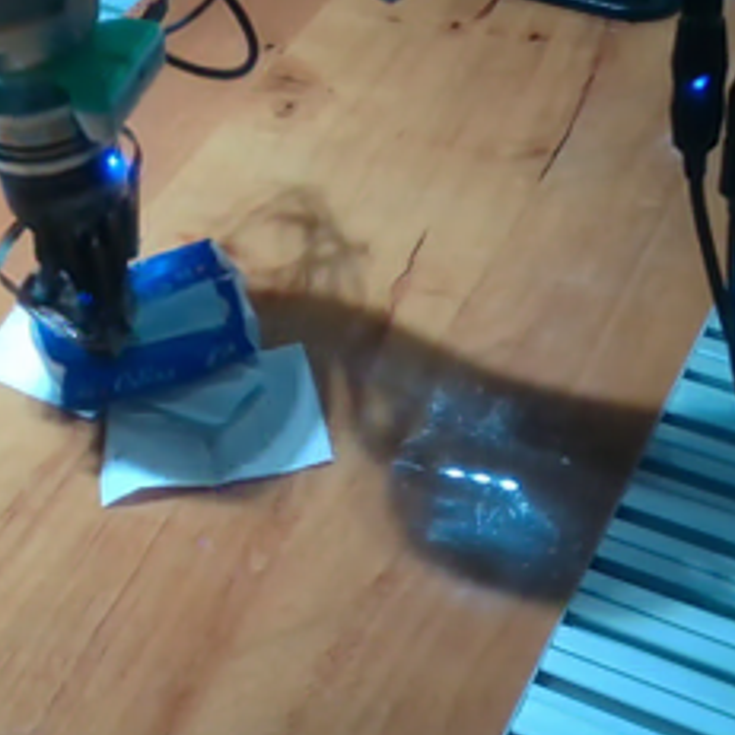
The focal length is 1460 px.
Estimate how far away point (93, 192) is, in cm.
87.5
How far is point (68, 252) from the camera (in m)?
0.903
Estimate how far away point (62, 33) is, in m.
0.787
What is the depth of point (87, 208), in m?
0.880
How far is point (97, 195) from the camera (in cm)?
87.8
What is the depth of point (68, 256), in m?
0.903
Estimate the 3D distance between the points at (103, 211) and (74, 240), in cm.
3.2
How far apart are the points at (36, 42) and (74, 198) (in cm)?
11.6
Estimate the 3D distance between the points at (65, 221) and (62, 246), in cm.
2.0
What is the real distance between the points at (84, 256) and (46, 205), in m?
0.056
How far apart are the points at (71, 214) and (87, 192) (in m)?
0.018
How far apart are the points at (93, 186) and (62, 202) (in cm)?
2.1
